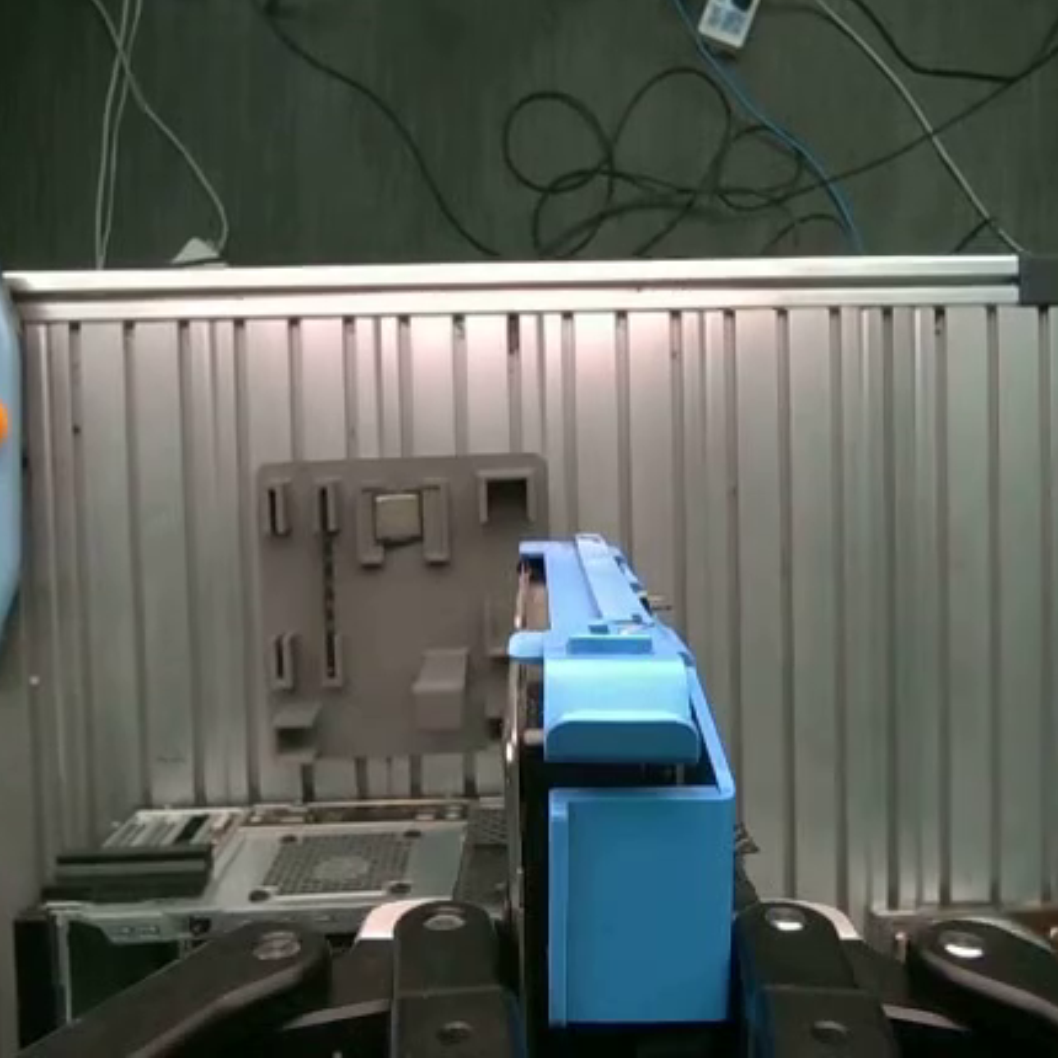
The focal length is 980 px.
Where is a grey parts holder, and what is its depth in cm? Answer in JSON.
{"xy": [387, 554], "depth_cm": 70.9}
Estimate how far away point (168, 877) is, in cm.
56.8
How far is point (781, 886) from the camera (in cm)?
73.4
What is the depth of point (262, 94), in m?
1.539
